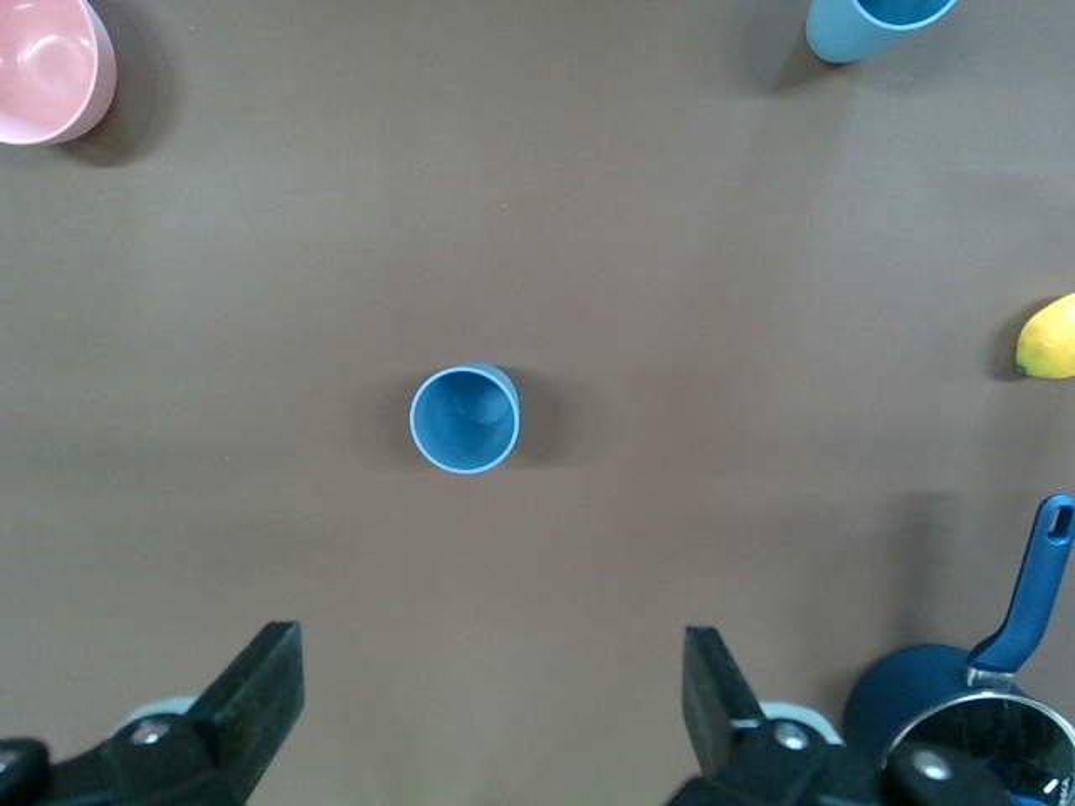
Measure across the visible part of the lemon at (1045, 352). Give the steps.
Actual span ≈ 5.7 cm
Endpoints: (1045, 308), (1045, 378)
Span in pixels = 378 - 308 = 70 px
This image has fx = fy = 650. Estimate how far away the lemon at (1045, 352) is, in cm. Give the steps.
Distance from the camera = focal length * actual span / span in pixels = 650 * 5.7 / 70 = 52.9 cm
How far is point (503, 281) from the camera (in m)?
0.553
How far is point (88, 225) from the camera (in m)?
0.555
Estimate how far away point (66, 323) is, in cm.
57.2
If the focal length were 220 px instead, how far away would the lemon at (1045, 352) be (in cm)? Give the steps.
Distance from the camera = focal length * actual span / span in pixels = 220 * 5.7 / 70 = 17.9 cm
